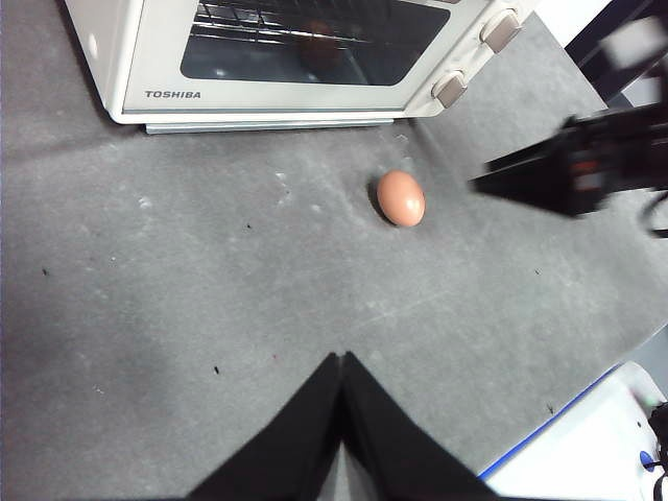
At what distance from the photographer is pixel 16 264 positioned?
293 millimetres

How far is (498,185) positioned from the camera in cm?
40.4

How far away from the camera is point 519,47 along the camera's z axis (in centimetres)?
86.2

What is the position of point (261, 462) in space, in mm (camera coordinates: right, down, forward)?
(-13, 33, 75)

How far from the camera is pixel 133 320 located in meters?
0.310

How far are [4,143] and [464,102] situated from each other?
54.3cm

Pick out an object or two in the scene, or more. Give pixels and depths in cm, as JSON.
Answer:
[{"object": "egg", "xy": [402, 199], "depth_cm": 45.5}]

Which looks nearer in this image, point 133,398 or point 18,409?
point 18,409

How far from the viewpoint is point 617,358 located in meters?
0.546

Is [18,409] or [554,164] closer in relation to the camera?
[18,409]

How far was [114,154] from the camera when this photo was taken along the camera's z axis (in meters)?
0.362

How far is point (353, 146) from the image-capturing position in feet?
1.656

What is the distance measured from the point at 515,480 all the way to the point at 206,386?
0.872ft

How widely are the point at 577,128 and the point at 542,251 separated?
0.251 meters

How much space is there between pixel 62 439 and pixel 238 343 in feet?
0.383

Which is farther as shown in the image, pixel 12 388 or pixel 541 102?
pixel 541 102

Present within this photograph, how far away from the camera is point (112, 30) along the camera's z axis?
0.978 feet

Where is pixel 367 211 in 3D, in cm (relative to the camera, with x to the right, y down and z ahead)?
(2.6, -3.9, 46.7)
